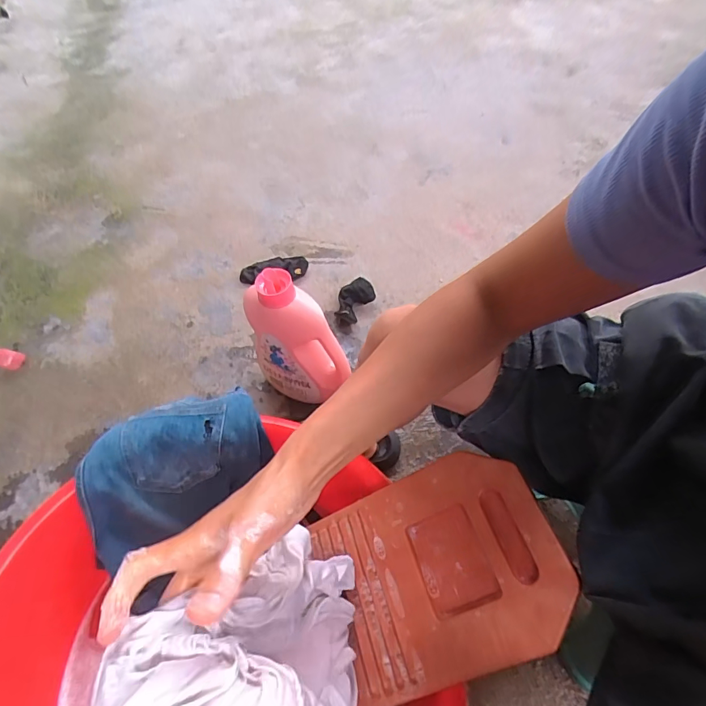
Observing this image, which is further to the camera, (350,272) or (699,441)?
(350,272)

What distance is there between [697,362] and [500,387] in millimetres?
169

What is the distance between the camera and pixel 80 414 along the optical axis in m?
0.900

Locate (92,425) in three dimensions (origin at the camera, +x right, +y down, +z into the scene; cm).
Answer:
(-54.6, 15.1, 89.1)

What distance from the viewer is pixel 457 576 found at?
45.3cm

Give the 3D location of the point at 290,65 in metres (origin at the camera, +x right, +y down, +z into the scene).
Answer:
(-0.250, -1.158, 1.712)

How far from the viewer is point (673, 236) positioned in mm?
222

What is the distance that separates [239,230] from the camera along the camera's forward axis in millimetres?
1171

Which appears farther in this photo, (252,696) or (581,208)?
(581,208)

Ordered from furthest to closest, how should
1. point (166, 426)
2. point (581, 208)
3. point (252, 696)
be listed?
1. point (166, 426)
2. point (581, 208)
3. point (252, 696)

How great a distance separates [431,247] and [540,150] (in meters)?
0.565

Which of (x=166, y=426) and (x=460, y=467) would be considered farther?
(x=166, y=426)

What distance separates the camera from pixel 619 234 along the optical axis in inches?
9.56

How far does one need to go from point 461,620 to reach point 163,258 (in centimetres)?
110.7

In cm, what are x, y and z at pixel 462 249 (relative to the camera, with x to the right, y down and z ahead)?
(29.5, -28.1, 114.9)

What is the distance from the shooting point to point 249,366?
0.943 metres

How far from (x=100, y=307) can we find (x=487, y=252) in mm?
1027

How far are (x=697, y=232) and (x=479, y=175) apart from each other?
3.937 ft

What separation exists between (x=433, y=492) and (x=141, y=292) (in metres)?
0.958

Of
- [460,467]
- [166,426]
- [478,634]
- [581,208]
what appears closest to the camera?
[581,208]

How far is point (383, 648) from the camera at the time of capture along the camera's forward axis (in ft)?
1.479

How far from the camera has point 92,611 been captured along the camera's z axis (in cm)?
62.9

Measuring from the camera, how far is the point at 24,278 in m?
1.157
